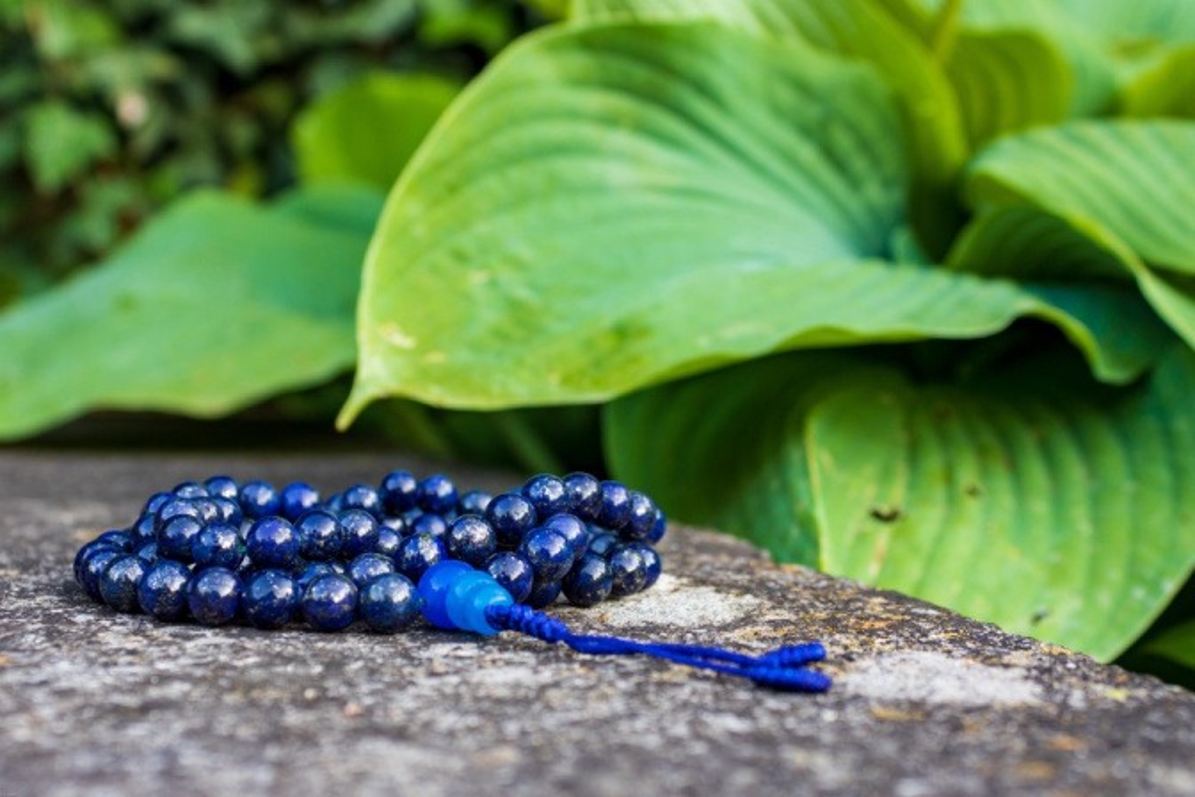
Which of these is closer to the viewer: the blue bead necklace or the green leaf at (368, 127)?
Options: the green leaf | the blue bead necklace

the blue bead necklace

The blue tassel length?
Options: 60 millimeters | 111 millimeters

60 millimeters

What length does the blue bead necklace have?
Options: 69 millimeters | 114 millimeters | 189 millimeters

114 millimeters

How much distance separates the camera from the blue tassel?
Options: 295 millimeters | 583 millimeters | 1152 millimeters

295 millimeters

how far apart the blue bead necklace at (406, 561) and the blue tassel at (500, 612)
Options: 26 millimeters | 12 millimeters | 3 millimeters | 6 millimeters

26 millimeters

